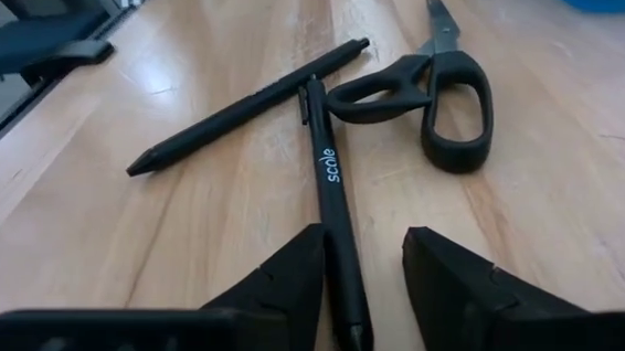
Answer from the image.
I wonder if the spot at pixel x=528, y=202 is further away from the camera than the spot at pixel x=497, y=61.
No
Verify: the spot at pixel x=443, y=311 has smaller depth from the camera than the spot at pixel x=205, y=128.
Yes
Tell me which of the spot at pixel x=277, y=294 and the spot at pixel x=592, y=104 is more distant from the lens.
spot at pixel x=592, y=104
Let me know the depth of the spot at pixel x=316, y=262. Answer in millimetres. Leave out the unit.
83
